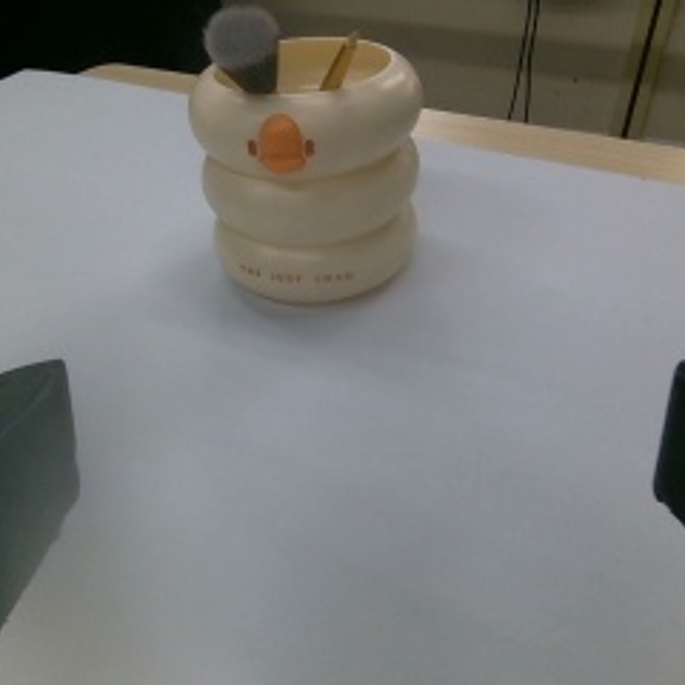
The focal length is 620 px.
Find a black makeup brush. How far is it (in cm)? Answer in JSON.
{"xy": [241, 29], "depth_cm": 21.9}
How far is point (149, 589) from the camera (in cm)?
19.3
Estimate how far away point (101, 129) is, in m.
0.49
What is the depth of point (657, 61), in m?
1.26
